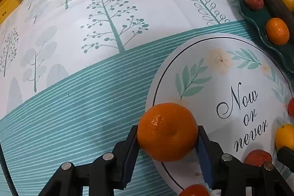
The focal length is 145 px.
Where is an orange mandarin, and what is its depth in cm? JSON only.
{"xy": [168, 132], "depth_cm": 9.1}
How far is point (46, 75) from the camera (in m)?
0.134
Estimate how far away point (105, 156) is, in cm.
7.6
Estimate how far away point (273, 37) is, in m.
0.142
